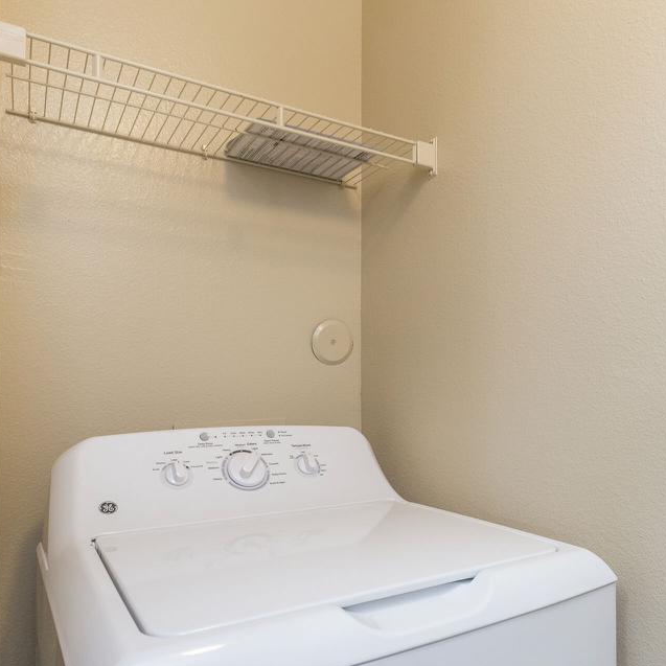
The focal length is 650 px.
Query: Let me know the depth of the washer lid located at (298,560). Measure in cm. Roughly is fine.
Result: Roughly 81 centimeters.
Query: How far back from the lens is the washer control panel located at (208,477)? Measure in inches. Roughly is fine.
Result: Roughly 41 inches.
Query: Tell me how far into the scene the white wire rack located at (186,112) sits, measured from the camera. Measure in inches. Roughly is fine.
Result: Roughly 48 inches.
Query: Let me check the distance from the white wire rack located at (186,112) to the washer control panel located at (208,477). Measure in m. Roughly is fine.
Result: Roughly 0.69 meters.
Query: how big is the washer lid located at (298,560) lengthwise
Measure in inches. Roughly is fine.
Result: Roughly 21 inches.
